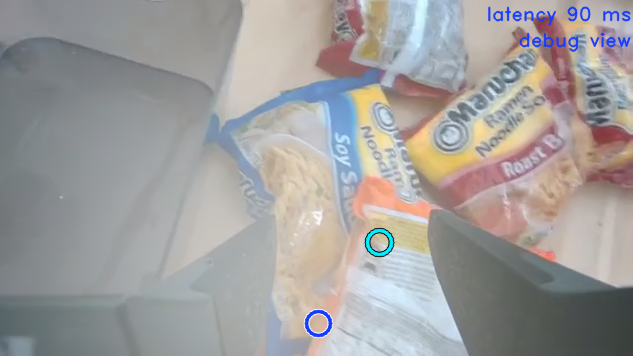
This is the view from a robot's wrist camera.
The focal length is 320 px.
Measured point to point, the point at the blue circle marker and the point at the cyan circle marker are 4.8cm apart.
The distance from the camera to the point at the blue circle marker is 15.4cm.
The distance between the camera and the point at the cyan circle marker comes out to 15.5cm.
